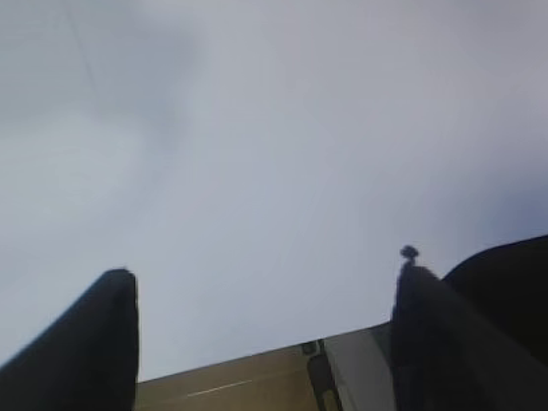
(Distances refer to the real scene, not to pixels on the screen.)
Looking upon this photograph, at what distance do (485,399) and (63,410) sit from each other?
0.050 meters

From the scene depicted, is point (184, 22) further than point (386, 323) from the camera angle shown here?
No

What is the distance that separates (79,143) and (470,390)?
0.255 m

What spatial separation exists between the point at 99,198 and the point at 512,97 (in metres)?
0.199

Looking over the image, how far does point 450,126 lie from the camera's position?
309mm

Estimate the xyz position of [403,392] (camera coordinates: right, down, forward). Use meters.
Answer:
(0.022, 0.031, 0.115)

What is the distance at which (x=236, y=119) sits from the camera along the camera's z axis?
0.306 metres

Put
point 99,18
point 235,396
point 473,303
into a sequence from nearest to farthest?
point 99,18 < point 473,303 < point 235,396

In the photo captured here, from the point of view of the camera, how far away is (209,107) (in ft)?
0.999

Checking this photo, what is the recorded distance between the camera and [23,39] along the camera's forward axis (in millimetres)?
295

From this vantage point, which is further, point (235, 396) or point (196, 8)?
point (235, 396)

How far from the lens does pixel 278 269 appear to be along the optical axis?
323mm

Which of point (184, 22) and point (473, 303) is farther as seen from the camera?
point (473, 303)

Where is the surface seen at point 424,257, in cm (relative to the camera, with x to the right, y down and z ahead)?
(7.2, 2.5, 32.3)

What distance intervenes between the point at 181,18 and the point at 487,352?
0.239 m

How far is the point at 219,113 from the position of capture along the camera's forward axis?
30.5 centimetres

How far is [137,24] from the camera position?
0.295 m

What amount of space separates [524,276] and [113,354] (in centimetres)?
26.3

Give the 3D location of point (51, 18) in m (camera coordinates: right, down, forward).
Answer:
(-0.102, -0.086, 0.293)

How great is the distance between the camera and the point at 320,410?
116.6 centimetres

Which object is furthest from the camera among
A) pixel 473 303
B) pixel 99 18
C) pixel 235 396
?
pixel 235 396

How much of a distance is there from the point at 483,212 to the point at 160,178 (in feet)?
0.505

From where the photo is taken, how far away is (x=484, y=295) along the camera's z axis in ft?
1.064
